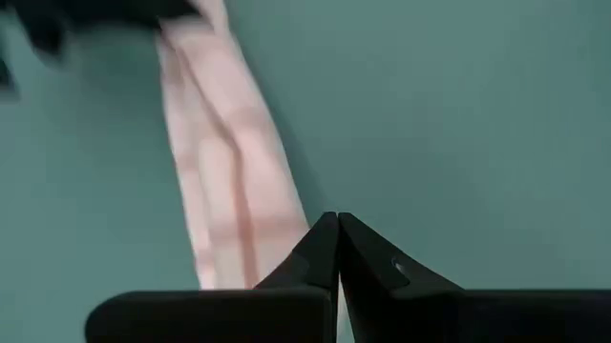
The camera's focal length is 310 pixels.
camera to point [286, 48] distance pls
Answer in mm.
228
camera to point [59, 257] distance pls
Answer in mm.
213
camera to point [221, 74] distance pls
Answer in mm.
204
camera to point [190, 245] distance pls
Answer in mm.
206
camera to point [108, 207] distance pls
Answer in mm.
217
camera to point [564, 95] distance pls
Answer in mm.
205
